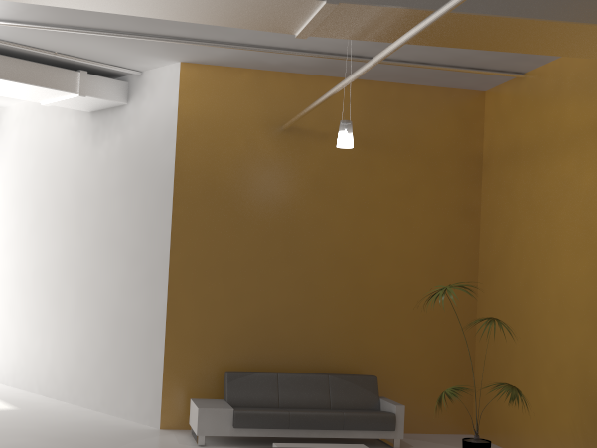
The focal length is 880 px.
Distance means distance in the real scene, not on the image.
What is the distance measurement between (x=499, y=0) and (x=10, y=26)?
5374mm

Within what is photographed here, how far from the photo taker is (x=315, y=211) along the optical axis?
11.2 m

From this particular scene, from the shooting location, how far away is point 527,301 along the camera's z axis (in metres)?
10.3

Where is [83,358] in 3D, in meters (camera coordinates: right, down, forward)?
(-2.95, 1.84, 11.99)

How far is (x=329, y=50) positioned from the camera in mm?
10014

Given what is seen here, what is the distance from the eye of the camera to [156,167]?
36.3 ft

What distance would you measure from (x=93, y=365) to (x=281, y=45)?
5.05m

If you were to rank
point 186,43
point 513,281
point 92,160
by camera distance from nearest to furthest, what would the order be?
point 186,43, point 513,281, point 92,160

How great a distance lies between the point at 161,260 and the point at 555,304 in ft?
15.2

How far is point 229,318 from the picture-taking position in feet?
35.5

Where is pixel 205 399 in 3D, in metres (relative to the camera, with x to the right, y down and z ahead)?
(-1.11, 2.08, 10.35)

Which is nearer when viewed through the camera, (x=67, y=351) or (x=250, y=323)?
(x=250, y=323)

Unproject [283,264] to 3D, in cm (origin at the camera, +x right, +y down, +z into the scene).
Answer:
(-19, 51, 1102)

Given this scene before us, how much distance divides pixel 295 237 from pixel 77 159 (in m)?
3.62

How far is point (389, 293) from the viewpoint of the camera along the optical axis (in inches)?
446

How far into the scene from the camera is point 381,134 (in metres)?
11.4

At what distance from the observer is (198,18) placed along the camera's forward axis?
734 cm

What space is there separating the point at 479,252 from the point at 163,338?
425cm

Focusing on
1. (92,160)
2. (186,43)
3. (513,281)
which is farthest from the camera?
(92,160)

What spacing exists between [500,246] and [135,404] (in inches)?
196

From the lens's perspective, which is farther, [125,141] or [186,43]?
[125,141]

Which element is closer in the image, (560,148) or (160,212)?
(560,148)

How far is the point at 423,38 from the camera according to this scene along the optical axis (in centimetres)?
772
